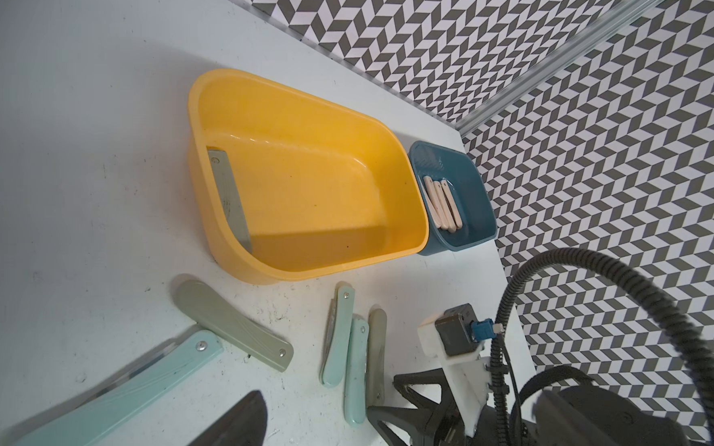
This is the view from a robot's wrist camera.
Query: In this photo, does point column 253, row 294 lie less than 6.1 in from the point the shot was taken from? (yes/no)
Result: no
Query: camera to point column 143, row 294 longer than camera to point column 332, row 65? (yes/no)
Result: no
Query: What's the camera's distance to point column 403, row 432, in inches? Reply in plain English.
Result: The camera sees point column 403, row 432 at a depth of 10.9 in.
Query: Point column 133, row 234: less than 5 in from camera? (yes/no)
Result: no
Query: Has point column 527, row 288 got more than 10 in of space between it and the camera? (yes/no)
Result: yes
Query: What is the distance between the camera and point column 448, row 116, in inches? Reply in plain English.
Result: Looking through the camera, point column 448, row 116 is about 28.4 in away.
